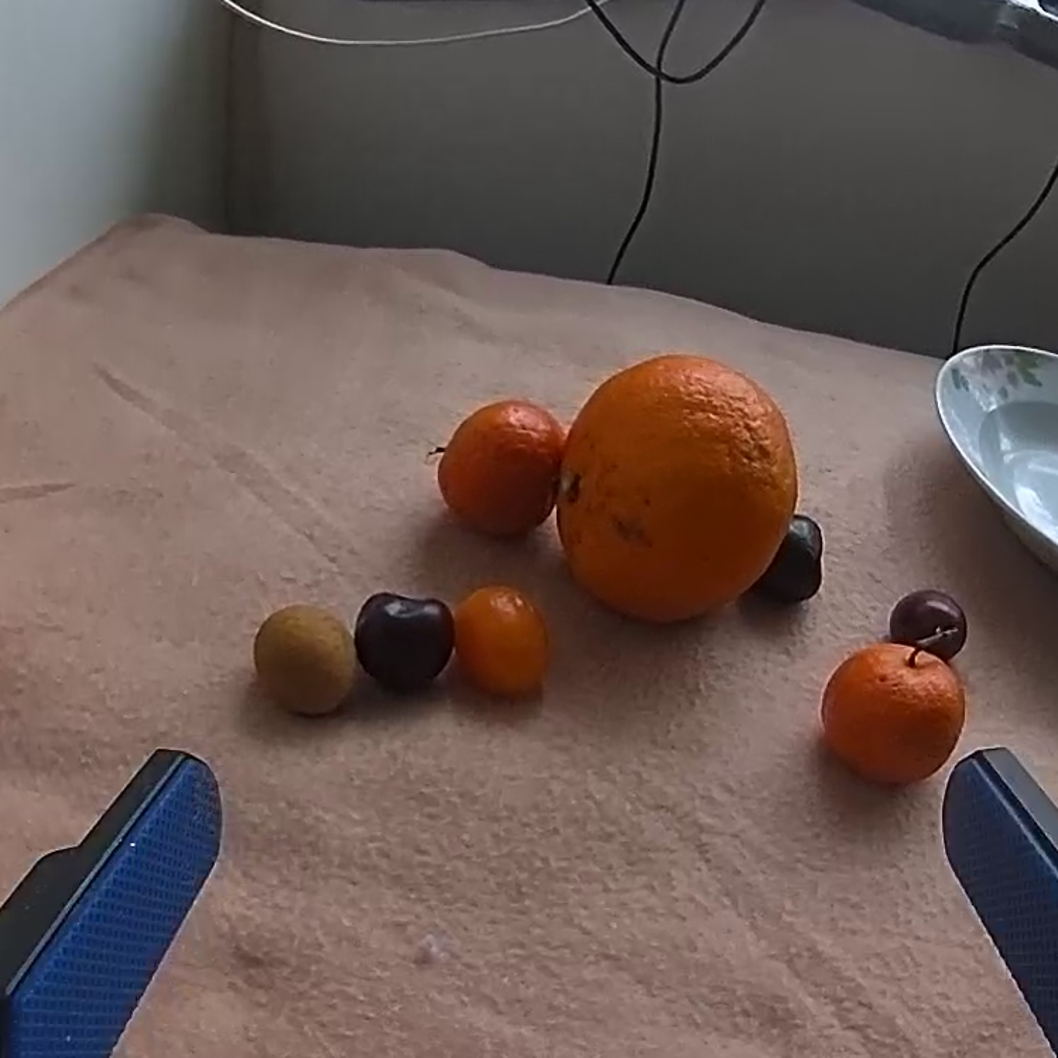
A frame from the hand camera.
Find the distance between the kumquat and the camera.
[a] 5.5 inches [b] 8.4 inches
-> b
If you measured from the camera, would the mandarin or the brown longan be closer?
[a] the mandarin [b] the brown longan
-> b
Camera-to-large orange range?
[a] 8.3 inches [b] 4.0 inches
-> a
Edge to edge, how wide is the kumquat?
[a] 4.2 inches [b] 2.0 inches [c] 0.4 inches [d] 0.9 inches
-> d
